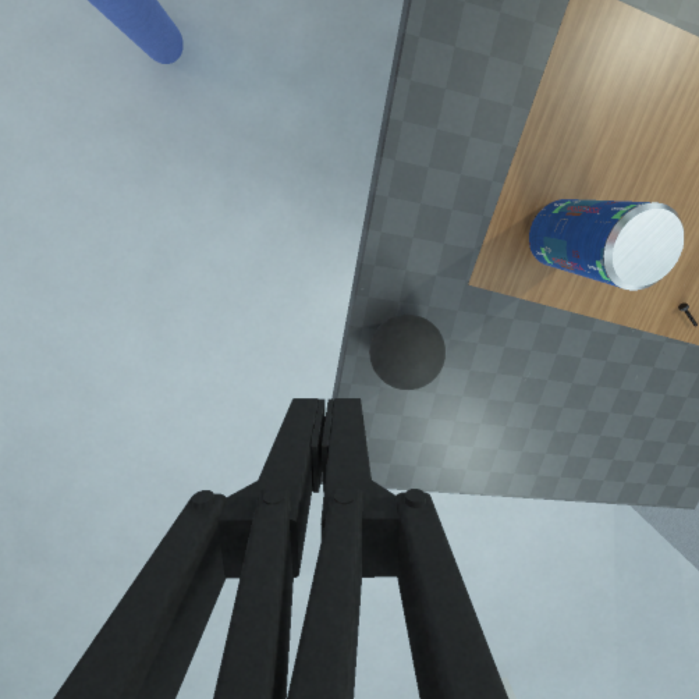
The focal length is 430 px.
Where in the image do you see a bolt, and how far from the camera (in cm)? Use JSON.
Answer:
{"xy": [685, 308], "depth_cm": 47.4}

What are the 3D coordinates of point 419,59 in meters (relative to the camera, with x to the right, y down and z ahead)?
(0.060, -0.250, 0.368)

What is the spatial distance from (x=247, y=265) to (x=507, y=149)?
0.881 m

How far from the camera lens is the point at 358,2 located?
0.992 metres

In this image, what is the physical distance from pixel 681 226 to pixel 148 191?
111.3cm

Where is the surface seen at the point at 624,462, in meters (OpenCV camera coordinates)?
(0.358, 0.147, 0.555)

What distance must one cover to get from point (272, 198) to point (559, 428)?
898mm

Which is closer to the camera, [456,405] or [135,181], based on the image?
[456,405]

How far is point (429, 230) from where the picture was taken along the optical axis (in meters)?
0.420

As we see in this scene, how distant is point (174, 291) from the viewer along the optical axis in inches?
46.18

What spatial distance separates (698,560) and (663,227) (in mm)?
1454

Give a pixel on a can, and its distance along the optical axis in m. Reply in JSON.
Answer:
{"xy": [609, 240], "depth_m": 0.319}

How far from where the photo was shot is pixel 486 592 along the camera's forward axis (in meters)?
1.731

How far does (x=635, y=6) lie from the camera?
1.222ft

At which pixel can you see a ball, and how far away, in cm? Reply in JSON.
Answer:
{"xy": [407, 351], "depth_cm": 38.5}

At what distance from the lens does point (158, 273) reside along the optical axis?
3.778ft

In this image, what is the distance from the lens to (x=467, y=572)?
1.679 m

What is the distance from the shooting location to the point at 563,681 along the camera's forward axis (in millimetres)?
2003
